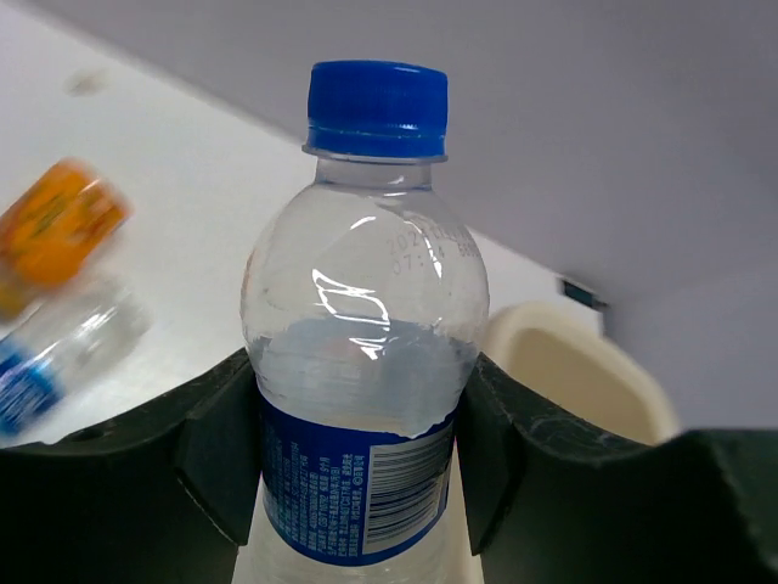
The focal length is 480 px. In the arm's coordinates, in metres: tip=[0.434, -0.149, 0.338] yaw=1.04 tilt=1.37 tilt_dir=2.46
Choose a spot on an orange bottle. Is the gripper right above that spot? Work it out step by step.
Orange bottle: pixel (55, 224)
Going straight down, the gripper lands at: (140, 450)
Offset right in the image ≈ -0.099 m
Offset up in the image ≈ 0.140 m
Image right, in the arm's axes = (cos(yaw), sin(yaw)) = (cos(1.04), sin(1.04)) = (0.506, 0.862)
Image up, in the arm's axes = (-sin(yaw), cos(yaw)) = (-0.862, 0.506)
Move = offset right × image right + offset up × image up = -0.099 × (0.506, 0.862) + 0.140 × (-0.862, 0.506) = (-0.171, -0.014) m
Goal = tip + move = (0.434, -0.149) + (-0.171, -0.014) = (0.263, -0.163) m
Length of the move = √((-0.171)² + (-0.014)²) = 0.172 m
Lined up (within 0.02 m)? 0.172 ≥ 0.02, so no
